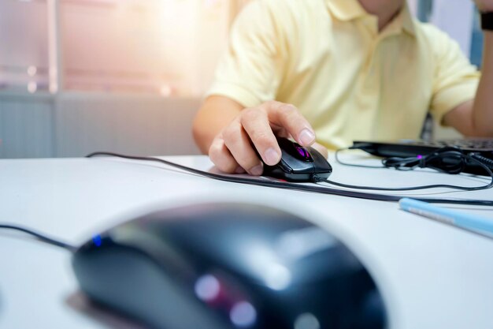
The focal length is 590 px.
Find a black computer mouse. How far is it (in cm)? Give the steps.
Location: (298, 163)
Opposite edges: (264, 163), (331, 167)
Span in pixels = sqrt((331 - 264)**2 + (167 - 163)**2) = 67 px
Actual span ~ 6.5 cm
Distance from the camera = focal length * actual span / span in pixels = 590 * 6.5 / 67 = 57.2 cm
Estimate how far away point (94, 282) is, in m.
0.338
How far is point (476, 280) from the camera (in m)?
0.373
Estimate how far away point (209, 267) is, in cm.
33.2
